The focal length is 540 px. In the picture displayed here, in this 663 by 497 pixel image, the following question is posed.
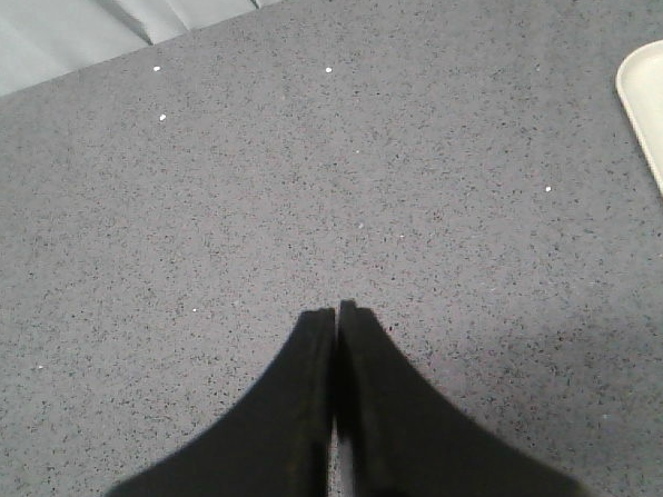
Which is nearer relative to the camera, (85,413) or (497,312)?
(497,312)

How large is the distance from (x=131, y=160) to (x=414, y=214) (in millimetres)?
312

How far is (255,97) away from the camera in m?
0.544

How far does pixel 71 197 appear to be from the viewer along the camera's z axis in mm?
574

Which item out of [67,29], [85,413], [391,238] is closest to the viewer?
[391,238]

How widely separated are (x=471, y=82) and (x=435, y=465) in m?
0.443

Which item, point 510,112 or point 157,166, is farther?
point 157,166

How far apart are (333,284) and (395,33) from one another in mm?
256

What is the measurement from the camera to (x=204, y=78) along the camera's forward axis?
0.581 metres

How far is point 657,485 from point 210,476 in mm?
329

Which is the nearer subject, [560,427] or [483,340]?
[560,427]

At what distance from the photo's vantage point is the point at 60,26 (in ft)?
1.995

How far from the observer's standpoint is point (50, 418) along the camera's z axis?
1.535ft

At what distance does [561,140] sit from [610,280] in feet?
0.378

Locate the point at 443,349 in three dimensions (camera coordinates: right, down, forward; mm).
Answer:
(77, 69, 379)

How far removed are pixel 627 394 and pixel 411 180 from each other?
212 millimetres

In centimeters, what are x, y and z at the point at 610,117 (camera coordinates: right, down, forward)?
(20.8, -9.8, 40.4)

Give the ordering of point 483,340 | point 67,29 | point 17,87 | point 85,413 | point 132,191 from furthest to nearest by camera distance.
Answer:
1. point 17,87
2. point 67,29
3. point 132,191
4. point 85,413
5. point 483,340

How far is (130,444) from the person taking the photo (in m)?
0.433

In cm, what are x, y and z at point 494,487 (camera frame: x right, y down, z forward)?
(1.8, 2.6, 6.1)

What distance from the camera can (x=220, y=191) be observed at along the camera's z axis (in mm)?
508

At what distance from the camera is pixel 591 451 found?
1.067 feet

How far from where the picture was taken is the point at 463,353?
37.3 centimetres
